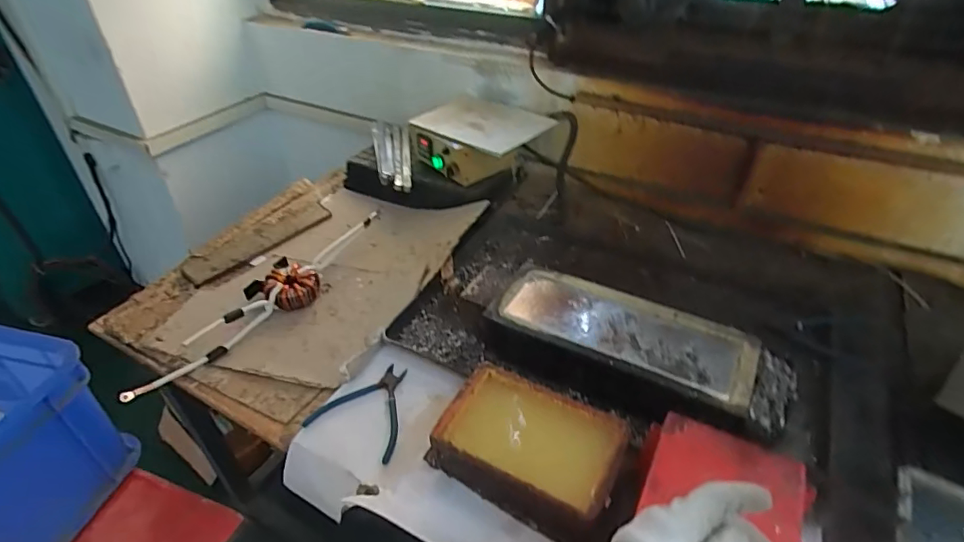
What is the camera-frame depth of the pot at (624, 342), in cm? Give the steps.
Edge pixels: (514, 281), (791, 402)
Physical span parallel to the image plane ≈ 41.8 cm
Span in pixels = sqrt((791 - 514)^2 + (402 - 281)^2) = 302 px
Focal length ≈ 520 px
Distance from the camera = focal length * physical span / span in pixels = 520 * 41.8 / 302 = 72.0 cm
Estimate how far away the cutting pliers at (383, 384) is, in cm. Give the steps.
Edge pixels: (303, 421), (390, 461)
Physical span parallel to the image plane ≈ 12.9 cm
Span in pixels = sqrt((390 - 303)^2 + (461 - 421)^2) = 96 px
Distance from the camera = focal length * physical span / span in pixels = 520 * 12.9 / 96 = 69.9 cm
